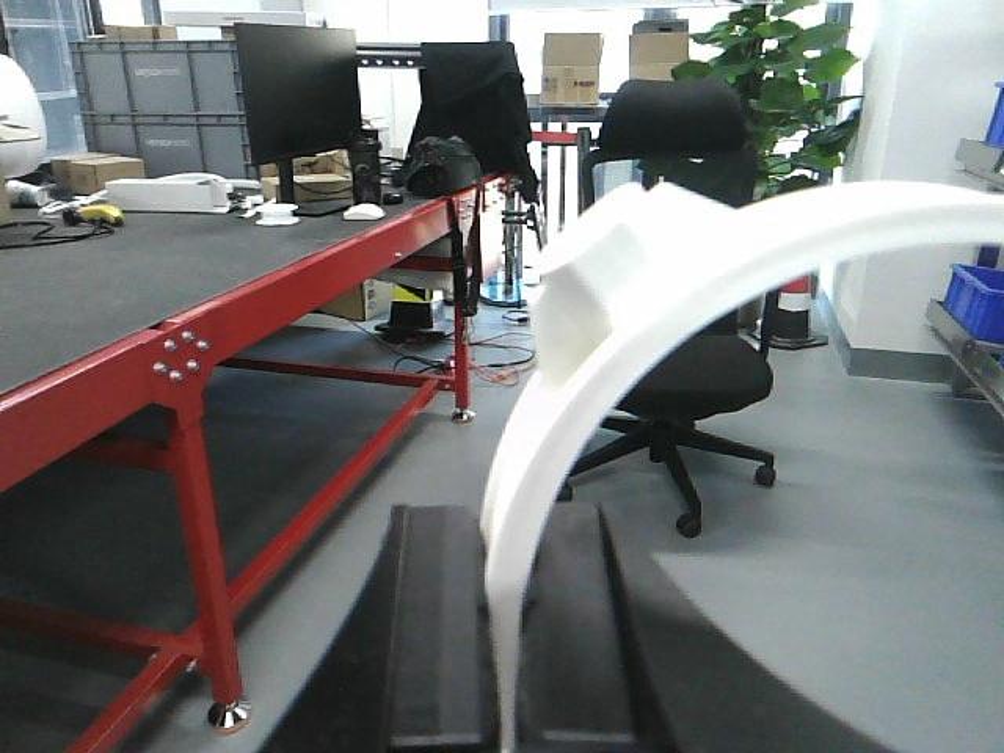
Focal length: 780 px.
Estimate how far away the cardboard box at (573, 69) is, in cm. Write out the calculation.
Actual size ≈ 23.4 cm
Endpoints: (543, 69), (598, 69)
Size in pixels = 598 - 543 = 55 px
Distance = focal length × actual size / size in pixels = 780 × 23.4 / 55 = 331.9 cm
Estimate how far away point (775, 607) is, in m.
1.696
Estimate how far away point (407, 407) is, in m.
2.359
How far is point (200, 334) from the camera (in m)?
1.250
